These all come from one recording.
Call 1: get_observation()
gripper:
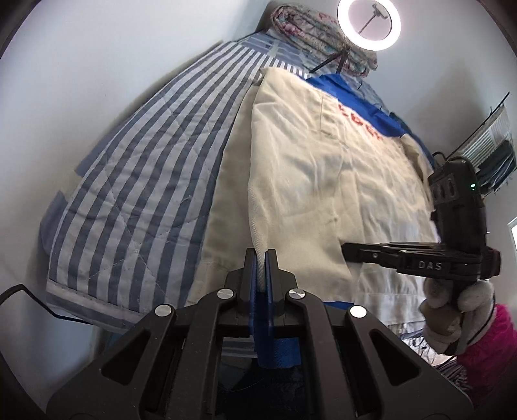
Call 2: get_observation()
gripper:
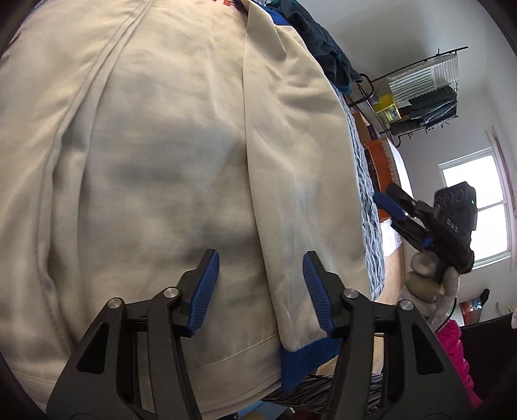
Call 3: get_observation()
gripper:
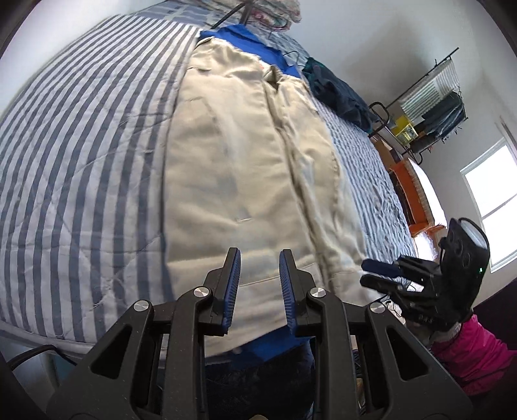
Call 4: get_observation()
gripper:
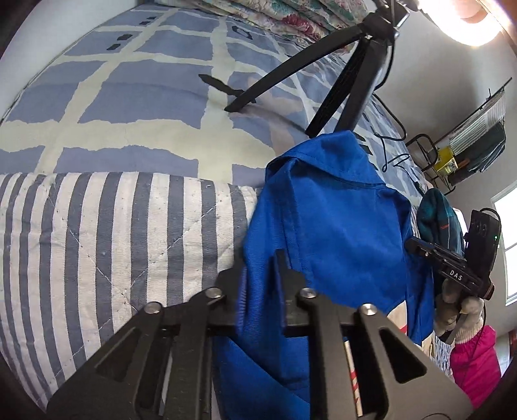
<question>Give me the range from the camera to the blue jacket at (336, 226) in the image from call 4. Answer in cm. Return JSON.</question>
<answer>{"result_cm": 14.9}</answer>
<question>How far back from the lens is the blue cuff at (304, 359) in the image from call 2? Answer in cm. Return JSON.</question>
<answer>{"result_cm": 13.7}</answer>
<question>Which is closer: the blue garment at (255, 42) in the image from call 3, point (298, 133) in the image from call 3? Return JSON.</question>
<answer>{"result": "point (298, 133) in the image from call 3"}</answer>
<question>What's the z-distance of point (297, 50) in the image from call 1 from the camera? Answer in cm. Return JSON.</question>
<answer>{"result_cm": 86.6}</answer>
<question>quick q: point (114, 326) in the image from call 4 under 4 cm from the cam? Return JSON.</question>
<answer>{"result": false}</answer>
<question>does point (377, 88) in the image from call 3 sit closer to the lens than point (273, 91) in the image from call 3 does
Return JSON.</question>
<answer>{"result": false}</answer>
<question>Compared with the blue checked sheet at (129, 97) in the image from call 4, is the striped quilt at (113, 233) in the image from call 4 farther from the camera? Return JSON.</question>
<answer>{"result": false}</answer>
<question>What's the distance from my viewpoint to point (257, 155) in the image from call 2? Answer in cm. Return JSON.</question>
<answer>{"result_cm": 15.2}</answer>
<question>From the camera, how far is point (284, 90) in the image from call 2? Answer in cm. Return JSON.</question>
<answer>{"result_cm": 19.3}</answer>
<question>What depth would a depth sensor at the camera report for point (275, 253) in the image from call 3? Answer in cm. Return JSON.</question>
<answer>{"result_cm": 17.6}</answer>
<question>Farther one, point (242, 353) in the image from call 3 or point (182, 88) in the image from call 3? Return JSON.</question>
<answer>{"result": "point (182, 88) in the image from call 3"}</answer>
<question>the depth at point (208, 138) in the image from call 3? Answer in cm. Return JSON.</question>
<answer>{"result_cm": 19.0}</answer>
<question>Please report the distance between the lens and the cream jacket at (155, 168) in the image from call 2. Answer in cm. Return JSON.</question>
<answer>{"result_cm": 9.9}</answer>
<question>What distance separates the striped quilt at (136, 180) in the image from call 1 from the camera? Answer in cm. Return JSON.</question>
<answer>{"result_cm": 18.5}</answer>
